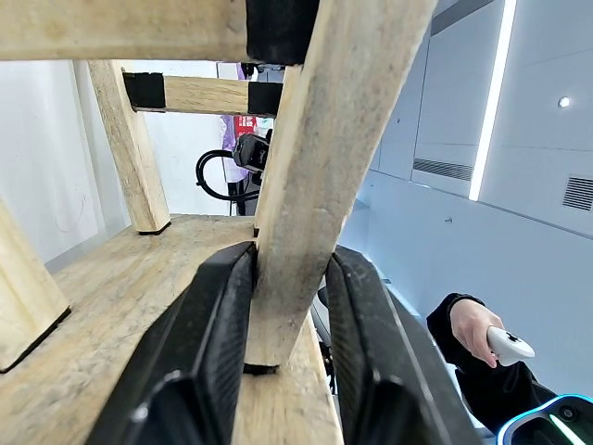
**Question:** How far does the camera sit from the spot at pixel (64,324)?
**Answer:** 12.7 centimeters

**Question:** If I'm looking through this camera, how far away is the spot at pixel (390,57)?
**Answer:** 6.4 centimeters

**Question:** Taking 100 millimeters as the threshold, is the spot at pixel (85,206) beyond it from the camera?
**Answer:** Yes

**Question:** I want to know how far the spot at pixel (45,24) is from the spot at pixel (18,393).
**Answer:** 11.9 centimeters

